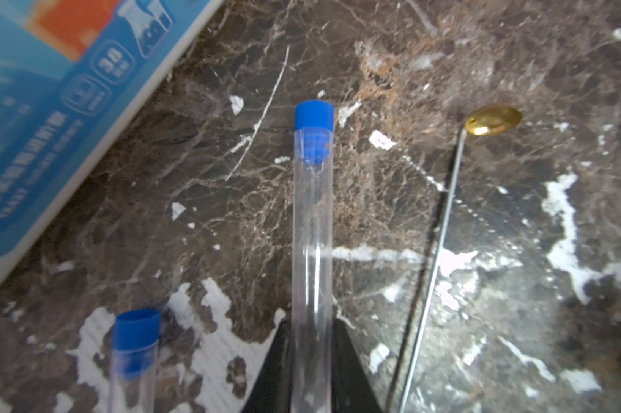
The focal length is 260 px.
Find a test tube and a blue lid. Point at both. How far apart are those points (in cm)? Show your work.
Test tube: at (136, 334), depth ≈ 9.5 cm
Blue lid: at (313, 113), depth ≈ 9.4 cm
Gap in the image plane ≈ 10.2 cm
Depth gap = 9.5 − 9.4 = 0.1 cm
Total distance = √(gap in the image plane² + depth gap²) = √(10.2² + 0.1²) = 10.2 cm
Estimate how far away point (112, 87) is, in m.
0.09
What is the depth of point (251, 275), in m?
0.11
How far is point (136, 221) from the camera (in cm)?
11.3
